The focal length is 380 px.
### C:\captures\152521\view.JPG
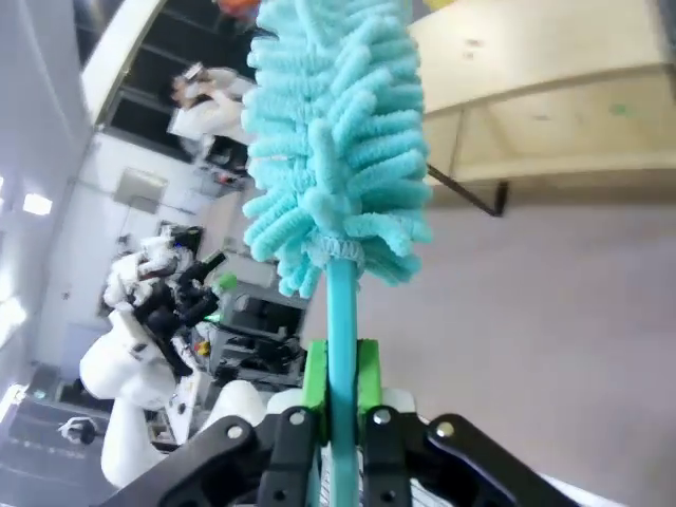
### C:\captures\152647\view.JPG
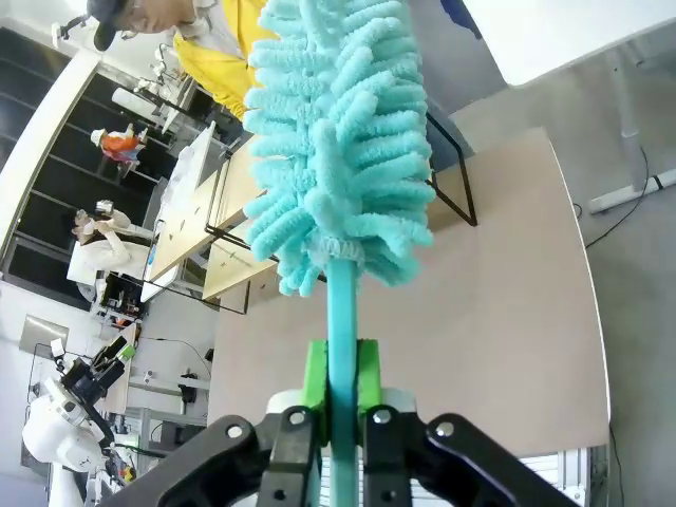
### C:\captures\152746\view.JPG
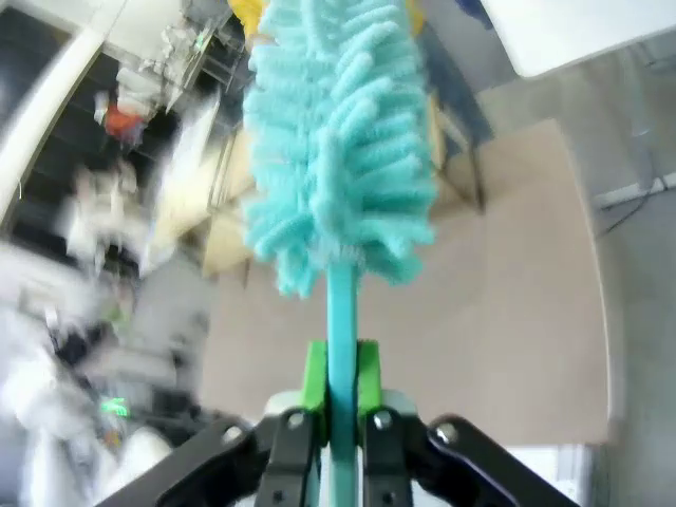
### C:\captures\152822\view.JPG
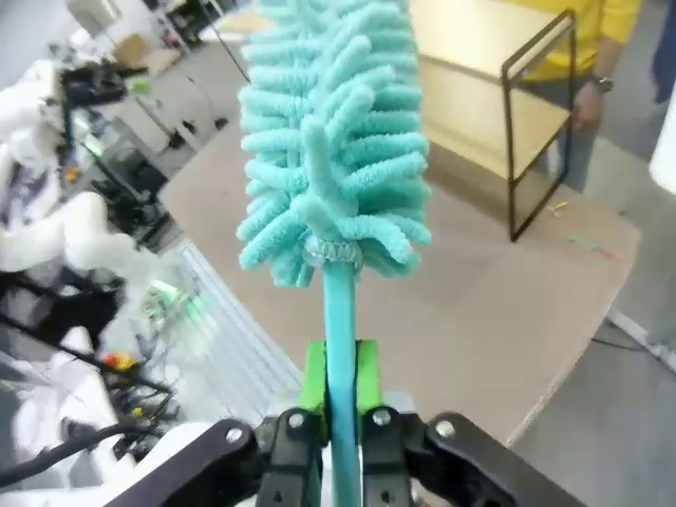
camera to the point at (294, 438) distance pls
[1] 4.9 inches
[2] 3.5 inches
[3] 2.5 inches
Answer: [2] 3.5 inches
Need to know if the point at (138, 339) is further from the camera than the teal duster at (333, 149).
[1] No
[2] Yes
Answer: [2] Yes
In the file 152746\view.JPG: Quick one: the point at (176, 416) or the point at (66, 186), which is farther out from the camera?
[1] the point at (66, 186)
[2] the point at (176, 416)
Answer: [1] the point at (66, 186)
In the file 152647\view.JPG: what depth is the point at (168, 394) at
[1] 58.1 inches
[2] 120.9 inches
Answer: [2] 120.9 inches
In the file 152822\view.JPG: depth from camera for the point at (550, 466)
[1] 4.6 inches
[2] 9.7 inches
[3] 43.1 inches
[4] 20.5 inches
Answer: [3] 43.1 inches
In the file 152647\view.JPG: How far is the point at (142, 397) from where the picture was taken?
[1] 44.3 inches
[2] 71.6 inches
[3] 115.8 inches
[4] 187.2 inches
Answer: [3] 115.8 inches
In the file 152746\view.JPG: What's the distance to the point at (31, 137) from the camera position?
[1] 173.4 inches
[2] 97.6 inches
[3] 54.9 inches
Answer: [1] 173.4 inches
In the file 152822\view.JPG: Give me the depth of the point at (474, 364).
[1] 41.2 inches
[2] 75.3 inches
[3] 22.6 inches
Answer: [3] 22.6 inches
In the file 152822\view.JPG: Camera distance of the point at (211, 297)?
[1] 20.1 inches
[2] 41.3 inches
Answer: [2] 41.3 inches
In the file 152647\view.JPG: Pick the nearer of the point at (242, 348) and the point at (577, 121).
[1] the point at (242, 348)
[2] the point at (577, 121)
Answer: [1] the point at (242, 348)
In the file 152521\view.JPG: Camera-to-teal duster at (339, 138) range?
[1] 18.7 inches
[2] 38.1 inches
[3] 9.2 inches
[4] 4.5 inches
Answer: [4] 4.5 inches
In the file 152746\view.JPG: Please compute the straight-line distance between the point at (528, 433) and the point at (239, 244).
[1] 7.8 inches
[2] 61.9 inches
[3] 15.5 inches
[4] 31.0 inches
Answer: [4] 31.0 inches
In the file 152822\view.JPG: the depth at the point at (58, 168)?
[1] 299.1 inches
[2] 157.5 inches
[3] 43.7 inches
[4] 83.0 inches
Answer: [4] 83.0 inches
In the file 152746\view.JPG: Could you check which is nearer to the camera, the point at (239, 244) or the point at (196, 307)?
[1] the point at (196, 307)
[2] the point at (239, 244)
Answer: [2] the point at (239, 244)
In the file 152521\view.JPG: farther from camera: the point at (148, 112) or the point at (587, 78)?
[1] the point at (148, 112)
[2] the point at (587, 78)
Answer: [1] the point at (148, 112)
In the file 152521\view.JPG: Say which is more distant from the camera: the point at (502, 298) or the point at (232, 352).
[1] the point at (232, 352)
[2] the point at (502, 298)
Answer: [1] the point at (232, 352)
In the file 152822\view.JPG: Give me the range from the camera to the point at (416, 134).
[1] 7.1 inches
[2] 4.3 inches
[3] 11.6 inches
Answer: [2] 4.3 inches
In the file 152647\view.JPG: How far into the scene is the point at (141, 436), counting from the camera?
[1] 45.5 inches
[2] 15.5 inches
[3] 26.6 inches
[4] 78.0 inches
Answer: [4] 78.0 inches
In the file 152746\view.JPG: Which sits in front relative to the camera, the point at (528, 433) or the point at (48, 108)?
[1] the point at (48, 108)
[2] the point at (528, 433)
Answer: [2] the point at (528, 433)
